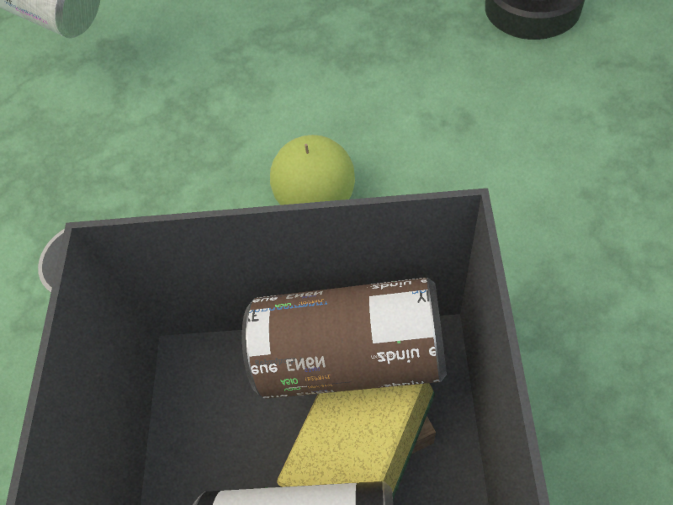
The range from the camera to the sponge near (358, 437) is 415mm.
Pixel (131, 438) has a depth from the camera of 465mm.
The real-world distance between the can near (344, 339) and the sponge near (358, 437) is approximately 74mm.
